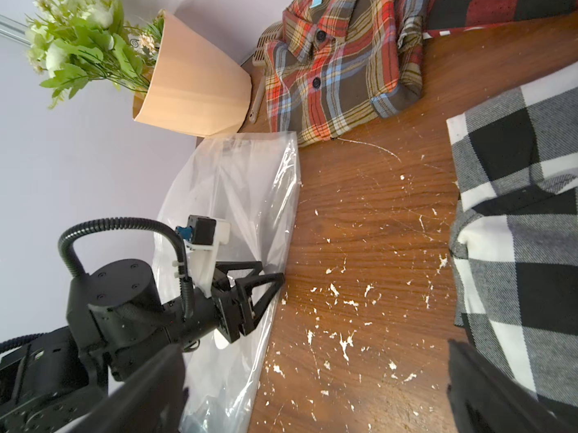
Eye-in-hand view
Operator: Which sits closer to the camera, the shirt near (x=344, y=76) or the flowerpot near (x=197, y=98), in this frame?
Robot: The shirt.
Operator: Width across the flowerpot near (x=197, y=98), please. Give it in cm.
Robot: Approx. 19 cm.
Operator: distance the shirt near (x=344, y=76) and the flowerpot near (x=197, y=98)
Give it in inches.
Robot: Approx. 12 in.
